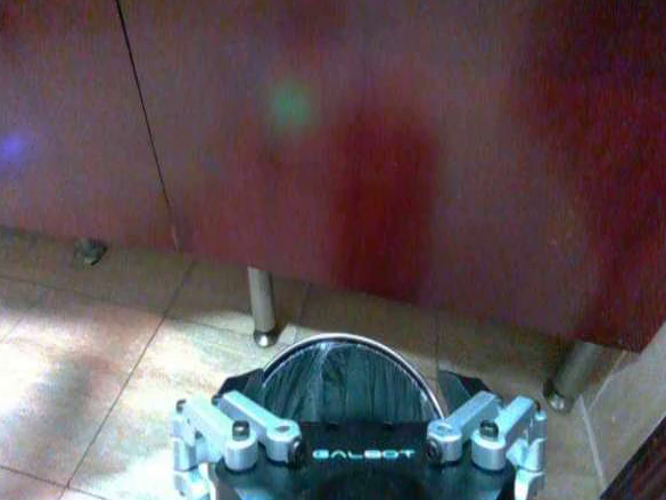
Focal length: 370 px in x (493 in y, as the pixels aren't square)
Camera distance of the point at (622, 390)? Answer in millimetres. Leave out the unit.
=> 600
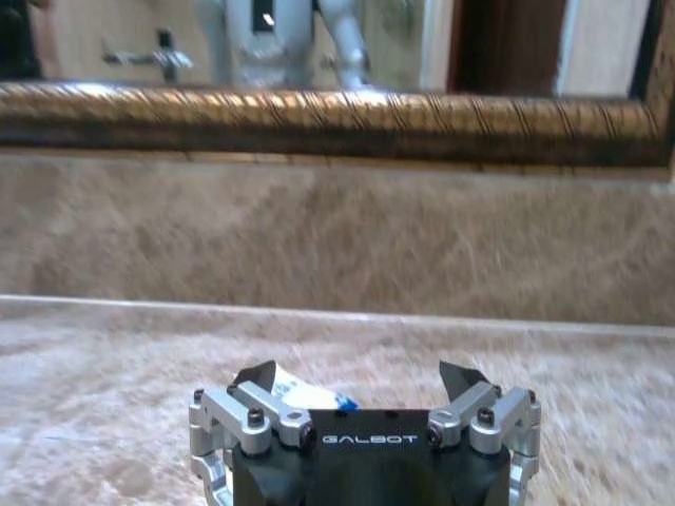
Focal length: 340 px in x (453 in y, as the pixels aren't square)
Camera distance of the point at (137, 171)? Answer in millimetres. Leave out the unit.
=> 370
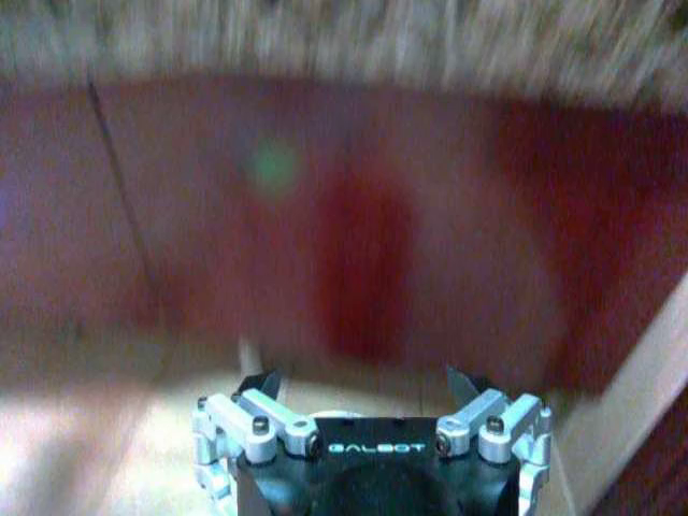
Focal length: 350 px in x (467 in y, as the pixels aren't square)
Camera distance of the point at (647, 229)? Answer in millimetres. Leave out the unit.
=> 415
